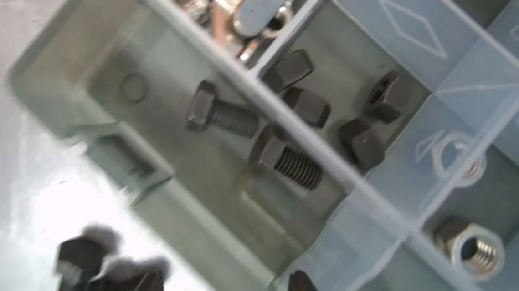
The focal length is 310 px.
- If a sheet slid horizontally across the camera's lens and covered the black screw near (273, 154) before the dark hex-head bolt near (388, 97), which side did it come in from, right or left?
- left
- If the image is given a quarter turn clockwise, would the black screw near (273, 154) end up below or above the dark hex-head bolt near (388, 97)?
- above
